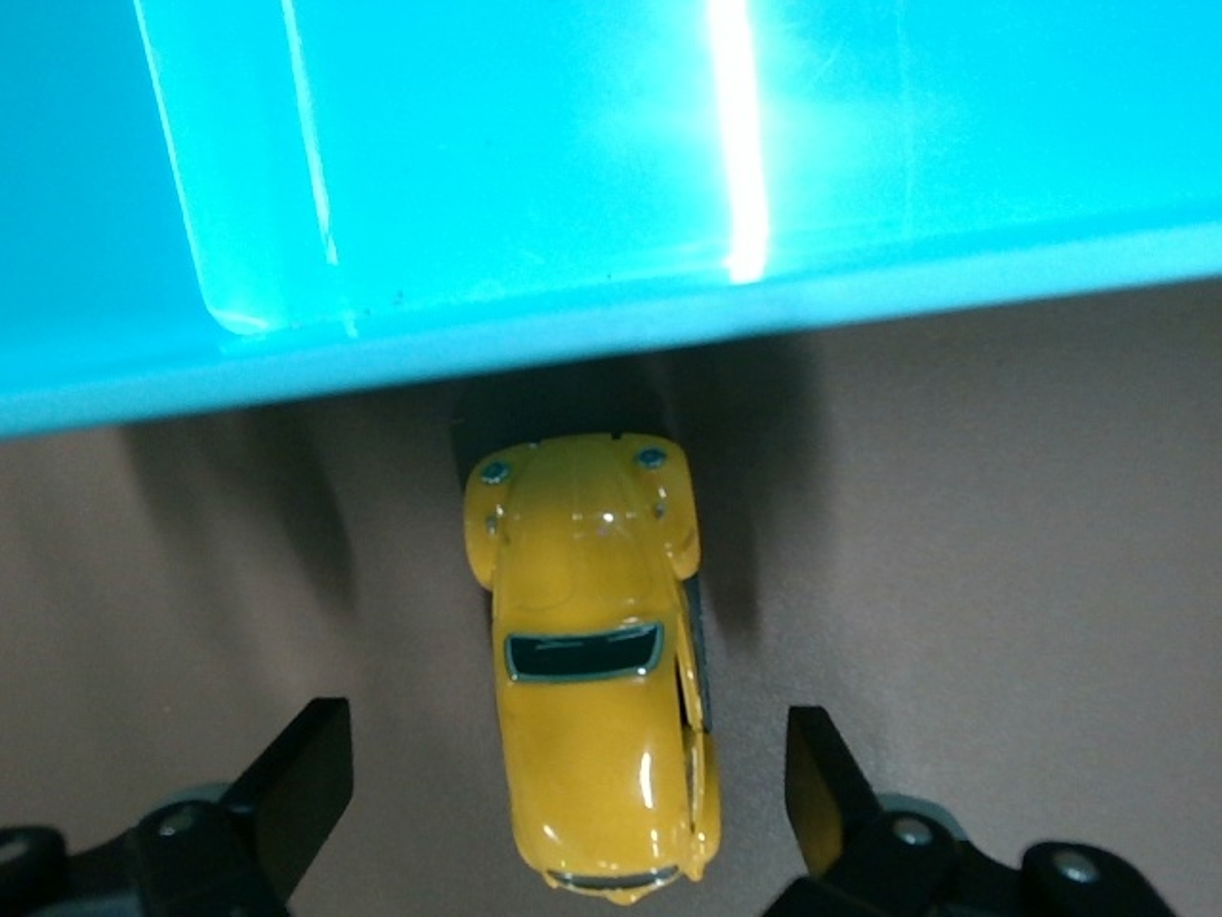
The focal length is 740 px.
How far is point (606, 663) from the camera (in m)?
0.139
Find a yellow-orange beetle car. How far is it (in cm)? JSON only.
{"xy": [583, 543], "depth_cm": 14.3}
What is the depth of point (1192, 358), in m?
0.155
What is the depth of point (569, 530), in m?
0.144
